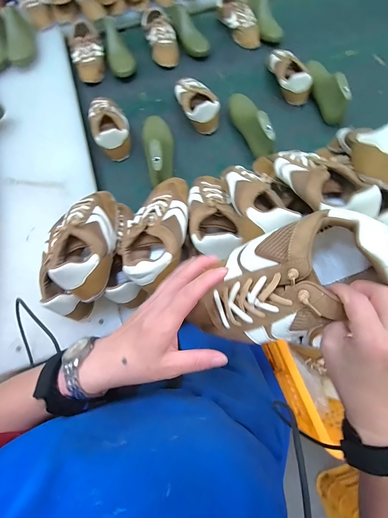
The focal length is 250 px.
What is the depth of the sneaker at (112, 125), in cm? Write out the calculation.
Edges: (103, 97), (116, 161)
Actual span parallel to the image plane ≈ 18.5 cm
Apparent span = √((116 − 103)² + (161 − 97)²) = 65 px
Distance from the camera = focal length × actual span ÷ apparent span = 250 × 18.5 ÷ 65 = 71.2 cm
